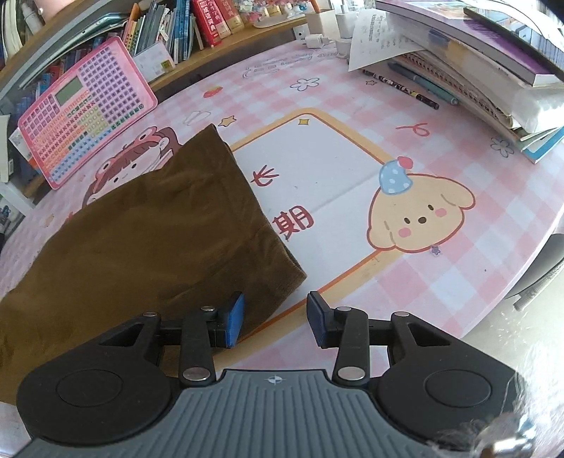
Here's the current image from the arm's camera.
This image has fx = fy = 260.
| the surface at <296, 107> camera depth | 12 in |
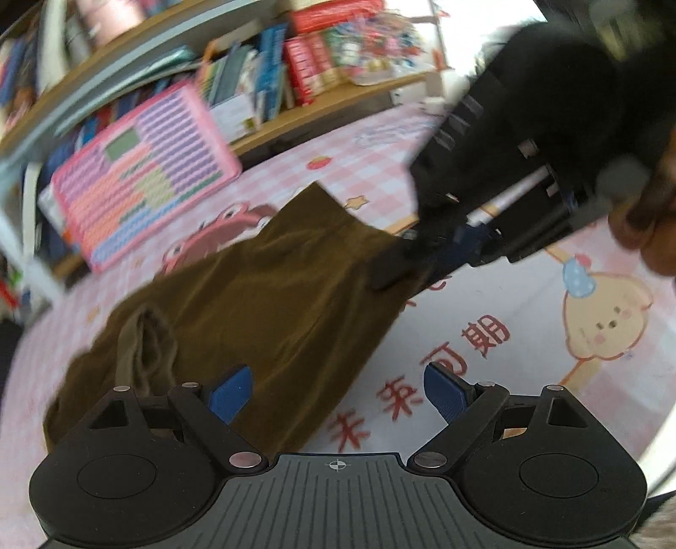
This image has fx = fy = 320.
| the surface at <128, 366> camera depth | 7 in |
